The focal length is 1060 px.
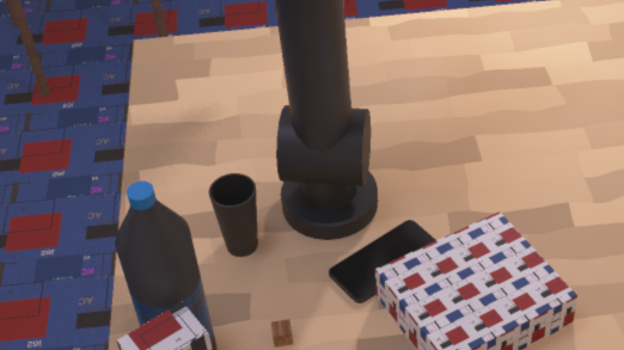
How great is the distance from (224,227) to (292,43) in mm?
307

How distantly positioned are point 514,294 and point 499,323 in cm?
5.1

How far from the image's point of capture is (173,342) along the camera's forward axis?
1.210 m

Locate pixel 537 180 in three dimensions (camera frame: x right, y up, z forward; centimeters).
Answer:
(33.9, -0.9, 158.4)

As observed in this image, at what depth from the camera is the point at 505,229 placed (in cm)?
144.0

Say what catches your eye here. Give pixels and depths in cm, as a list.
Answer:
- phone (375, 256): 149.2 cm
- cup (238, 216): 145.0 cm
- box (475, 298): 136.1 cm

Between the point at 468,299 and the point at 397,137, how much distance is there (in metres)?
0.387

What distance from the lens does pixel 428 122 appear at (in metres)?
1.693

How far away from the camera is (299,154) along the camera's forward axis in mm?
1446

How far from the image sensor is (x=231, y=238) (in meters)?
1.489

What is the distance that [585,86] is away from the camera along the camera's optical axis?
1.728 meters

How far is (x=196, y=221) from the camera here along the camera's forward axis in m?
1.577

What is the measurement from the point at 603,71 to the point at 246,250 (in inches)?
27.02

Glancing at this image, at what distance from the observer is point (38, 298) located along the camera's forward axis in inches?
103.20

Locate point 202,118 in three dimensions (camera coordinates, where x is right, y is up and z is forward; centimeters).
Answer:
(-17.8, 9.2, 173.8)

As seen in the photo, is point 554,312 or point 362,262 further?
point 362,262
